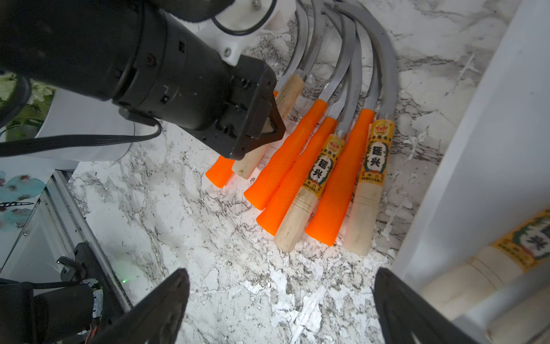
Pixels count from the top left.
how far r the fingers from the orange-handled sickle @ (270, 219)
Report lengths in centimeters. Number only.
12.5

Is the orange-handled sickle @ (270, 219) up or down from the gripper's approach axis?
down

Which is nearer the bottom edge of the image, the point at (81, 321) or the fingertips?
the point at (81, 321)

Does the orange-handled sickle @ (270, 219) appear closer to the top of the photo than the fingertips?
yes

